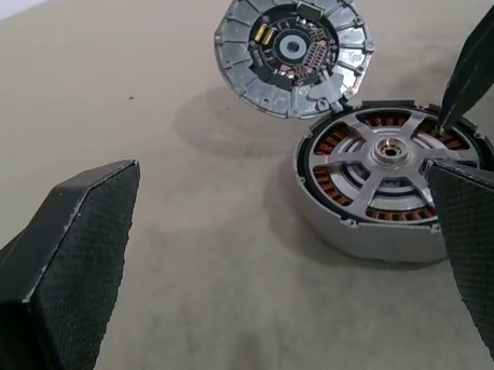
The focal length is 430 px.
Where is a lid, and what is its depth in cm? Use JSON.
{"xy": [292, 43], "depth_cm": 23.1}
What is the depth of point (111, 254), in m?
0.083
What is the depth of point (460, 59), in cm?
19.5
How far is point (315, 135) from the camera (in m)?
0.216
